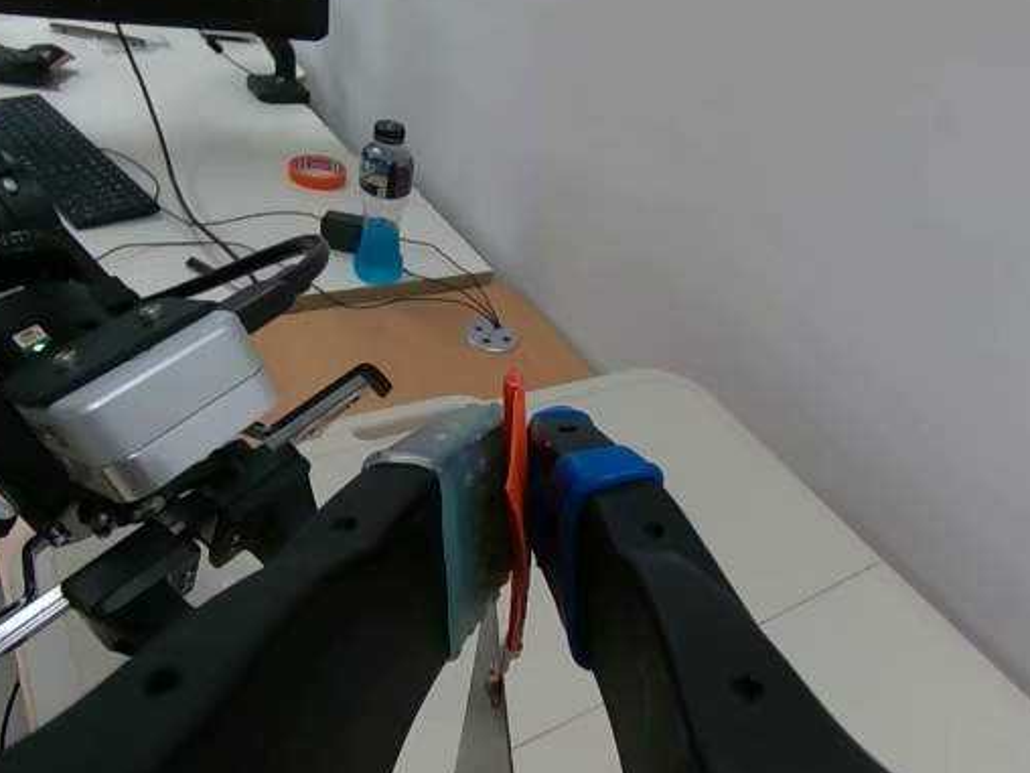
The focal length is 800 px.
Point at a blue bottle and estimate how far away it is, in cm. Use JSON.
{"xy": [388, 161], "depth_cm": 100.8}
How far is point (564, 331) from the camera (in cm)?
112.8
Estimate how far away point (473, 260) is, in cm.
122.1
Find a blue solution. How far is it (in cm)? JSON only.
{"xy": [378, 260], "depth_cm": 111.0}
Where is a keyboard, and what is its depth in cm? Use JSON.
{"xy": [82, 179], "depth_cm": 110.7}
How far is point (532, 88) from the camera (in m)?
1.052
